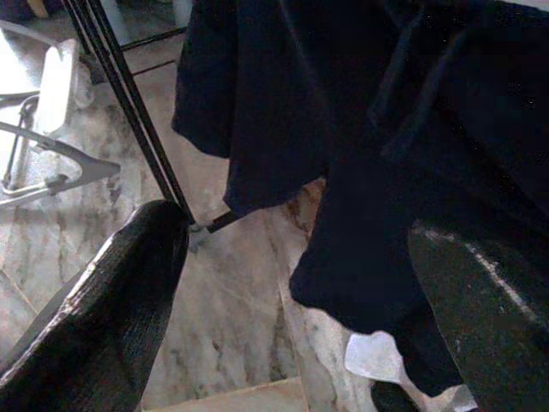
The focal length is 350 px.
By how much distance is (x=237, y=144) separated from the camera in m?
0.36

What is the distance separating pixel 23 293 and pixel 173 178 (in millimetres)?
424

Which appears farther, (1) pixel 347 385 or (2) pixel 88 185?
(2) pixel 88 185

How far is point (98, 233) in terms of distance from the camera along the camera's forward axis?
32.87 inches

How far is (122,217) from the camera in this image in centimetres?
86.0

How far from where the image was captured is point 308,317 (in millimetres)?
753

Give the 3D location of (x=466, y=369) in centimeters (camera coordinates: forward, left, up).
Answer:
(7.6, -4.1, -3.6)

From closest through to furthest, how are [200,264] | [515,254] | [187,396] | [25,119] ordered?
1. [515,254]
2. [187,396]
3. [200,264]
4. [25,119]

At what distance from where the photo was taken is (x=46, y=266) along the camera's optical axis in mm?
788

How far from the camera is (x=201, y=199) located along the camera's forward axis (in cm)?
89.1

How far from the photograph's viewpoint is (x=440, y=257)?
8.3 centimetres

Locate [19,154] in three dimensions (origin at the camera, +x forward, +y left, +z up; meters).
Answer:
(0.938, 0.697, 0.140)

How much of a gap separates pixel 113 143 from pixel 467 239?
1.05 m

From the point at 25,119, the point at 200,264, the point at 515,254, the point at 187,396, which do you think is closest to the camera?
the point at 515,254

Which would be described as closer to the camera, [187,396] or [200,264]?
[187,396]

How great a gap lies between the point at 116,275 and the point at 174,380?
720 mm

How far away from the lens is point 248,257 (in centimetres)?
81.8

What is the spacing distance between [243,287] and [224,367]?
0.552ft

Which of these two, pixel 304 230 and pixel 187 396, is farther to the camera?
pixel 304 230

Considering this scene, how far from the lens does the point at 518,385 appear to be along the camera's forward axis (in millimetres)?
62

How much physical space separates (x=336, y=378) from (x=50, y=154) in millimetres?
912

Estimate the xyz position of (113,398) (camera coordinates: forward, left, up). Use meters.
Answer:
(0.062, 0.029, -0.034)

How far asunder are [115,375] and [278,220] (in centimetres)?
81.5
